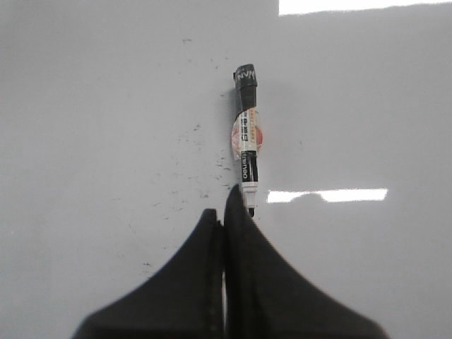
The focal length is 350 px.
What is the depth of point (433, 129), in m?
0.333
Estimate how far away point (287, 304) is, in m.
0.065
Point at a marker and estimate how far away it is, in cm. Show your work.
Location: (247, 135)
Edges: (232, 140), (261, 140)
Size in the image = 261 − 232 = 29 px
Real size ≈ 2.8 cm
Depth = focal length × real size ÷ size in the image = 350 × 2.8 ÷ 29 = 33.8 cm
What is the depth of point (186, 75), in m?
0.354
